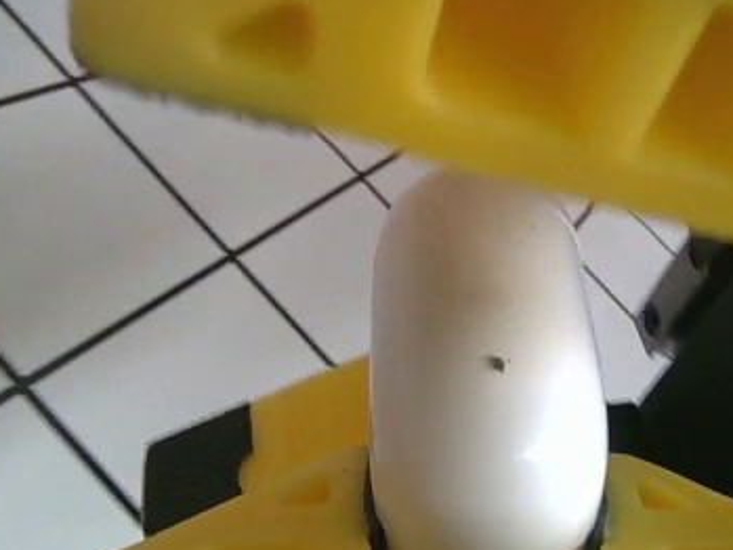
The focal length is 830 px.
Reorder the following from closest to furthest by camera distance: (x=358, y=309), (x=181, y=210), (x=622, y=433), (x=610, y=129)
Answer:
(x=610, y=129) → (x=622, y=433) → (x=181, y=210) → (x=358, y=309)

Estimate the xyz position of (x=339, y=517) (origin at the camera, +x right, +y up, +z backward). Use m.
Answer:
(-0.002, -0.021, -0.077)

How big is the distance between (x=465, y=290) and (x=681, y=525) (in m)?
0.028

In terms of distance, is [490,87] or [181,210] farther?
[181,210]

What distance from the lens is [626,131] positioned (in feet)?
0.153

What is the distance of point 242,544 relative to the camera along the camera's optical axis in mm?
74

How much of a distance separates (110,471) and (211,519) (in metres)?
0.215

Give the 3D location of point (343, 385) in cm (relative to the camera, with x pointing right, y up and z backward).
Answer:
(-0.3, -1.7, -13.2)

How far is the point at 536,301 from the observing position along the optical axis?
7.1cm

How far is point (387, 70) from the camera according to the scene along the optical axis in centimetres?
4.7

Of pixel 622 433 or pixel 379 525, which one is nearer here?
pixel 379 525

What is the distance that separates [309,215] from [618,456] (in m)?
0.314

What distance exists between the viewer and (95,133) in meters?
0.351

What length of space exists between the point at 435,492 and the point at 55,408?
0.239 metres

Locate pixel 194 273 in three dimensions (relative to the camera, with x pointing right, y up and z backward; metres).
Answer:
(-0.067, 0.001, -0.338)

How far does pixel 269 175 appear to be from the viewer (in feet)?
1.285

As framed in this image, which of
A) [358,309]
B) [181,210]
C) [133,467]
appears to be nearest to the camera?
[133,467]

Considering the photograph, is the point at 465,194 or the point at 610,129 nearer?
the point at 610,129

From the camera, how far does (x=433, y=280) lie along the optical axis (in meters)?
0.073

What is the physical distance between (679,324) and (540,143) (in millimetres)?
103

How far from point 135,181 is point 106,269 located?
0.047 m

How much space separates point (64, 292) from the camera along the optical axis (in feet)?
1.000

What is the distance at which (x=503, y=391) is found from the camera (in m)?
0.066
